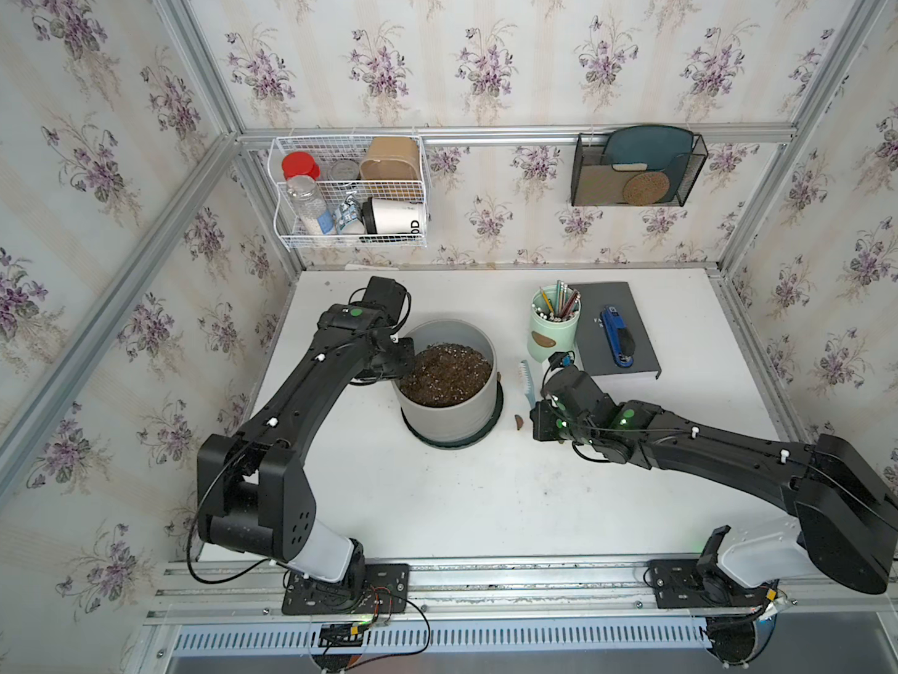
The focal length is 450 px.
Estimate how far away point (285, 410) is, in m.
0.47
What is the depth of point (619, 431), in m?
0.61
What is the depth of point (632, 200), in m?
1.02
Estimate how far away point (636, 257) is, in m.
1.26
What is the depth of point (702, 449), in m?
0.53
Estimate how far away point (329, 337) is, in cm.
56.7
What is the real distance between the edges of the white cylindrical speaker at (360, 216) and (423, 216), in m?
0.13
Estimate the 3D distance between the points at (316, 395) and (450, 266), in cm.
79.8
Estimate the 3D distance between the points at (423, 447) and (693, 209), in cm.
87.9
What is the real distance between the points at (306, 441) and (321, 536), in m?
0.17
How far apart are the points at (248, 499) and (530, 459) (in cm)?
54.7
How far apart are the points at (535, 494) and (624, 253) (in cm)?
70.3
